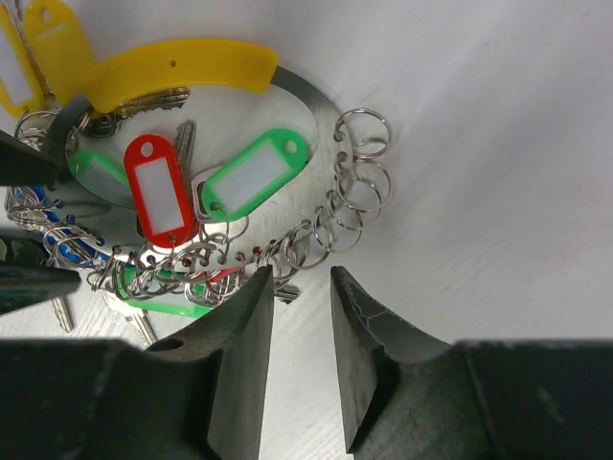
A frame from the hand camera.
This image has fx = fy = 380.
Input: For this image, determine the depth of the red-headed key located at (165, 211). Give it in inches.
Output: 6.2 inches
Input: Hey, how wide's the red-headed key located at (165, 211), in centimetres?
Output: 2.2 centimetres
